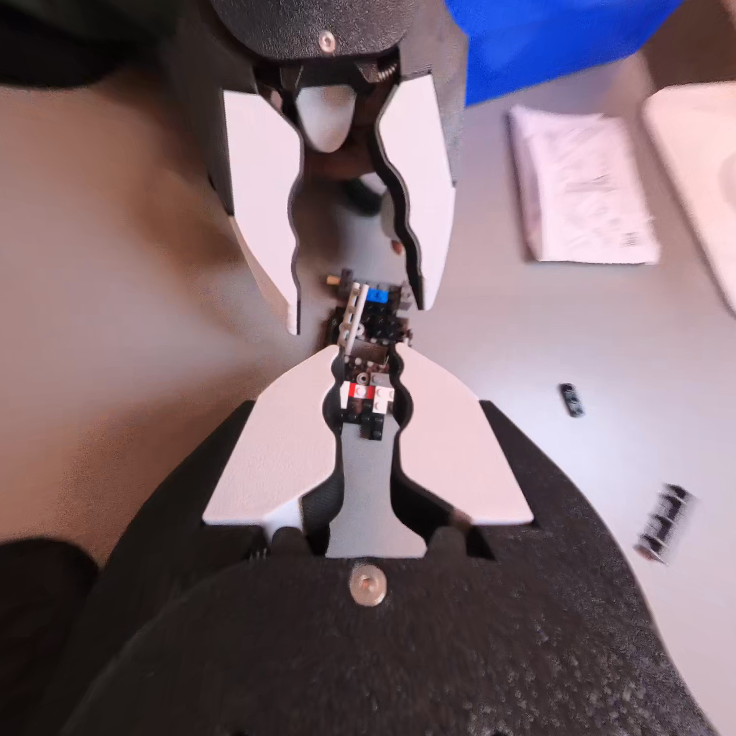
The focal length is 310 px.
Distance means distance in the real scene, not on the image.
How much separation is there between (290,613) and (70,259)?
256 mm

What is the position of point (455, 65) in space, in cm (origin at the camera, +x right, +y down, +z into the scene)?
(3.4, -11.8, 12.0)

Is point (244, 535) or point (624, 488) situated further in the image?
point (624, 488)

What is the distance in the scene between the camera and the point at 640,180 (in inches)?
10.08

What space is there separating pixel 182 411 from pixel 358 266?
14.5 cm

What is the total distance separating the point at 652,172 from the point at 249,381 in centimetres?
36.2

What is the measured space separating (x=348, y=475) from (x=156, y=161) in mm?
252

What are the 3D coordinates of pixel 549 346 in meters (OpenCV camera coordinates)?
(0.127, -0.015, 0.217)

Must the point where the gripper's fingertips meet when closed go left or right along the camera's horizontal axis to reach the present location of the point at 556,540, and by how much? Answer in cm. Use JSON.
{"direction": "right", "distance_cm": 3.7}

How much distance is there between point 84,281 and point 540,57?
0.36 meters

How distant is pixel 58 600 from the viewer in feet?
0.47

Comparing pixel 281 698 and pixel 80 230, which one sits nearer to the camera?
pixel 281 698

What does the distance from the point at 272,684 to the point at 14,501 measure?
0.714 ft

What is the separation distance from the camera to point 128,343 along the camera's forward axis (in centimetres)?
18.9

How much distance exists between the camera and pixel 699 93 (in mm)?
278

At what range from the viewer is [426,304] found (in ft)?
0.52

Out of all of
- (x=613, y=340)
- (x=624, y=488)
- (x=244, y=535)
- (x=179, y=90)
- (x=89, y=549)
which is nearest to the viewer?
(x=244, y=535)

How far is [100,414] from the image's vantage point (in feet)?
0.58

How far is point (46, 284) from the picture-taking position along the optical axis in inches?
7.54

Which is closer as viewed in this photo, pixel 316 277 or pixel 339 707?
pixel 339 707

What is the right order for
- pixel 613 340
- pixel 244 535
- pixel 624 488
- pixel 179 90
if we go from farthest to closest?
pixel 613 340 → pixel 624 488 → pixel 179 90 → pixel 244 535

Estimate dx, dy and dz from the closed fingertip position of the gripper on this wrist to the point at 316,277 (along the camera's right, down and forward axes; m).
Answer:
(-0.035, -0.053, 0.066)

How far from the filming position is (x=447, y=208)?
13.7 centimetres

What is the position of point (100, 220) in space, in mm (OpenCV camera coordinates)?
(-176, -97, 204)

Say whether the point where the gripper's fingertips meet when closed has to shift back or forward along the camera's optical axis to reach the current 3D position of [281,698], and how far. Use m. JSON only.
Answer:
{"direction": "back", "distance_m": 0.105}

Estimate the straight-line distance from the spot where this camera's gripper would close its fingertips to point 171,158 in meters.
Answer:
0.21

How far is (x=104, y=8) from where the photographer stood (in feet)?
0.72
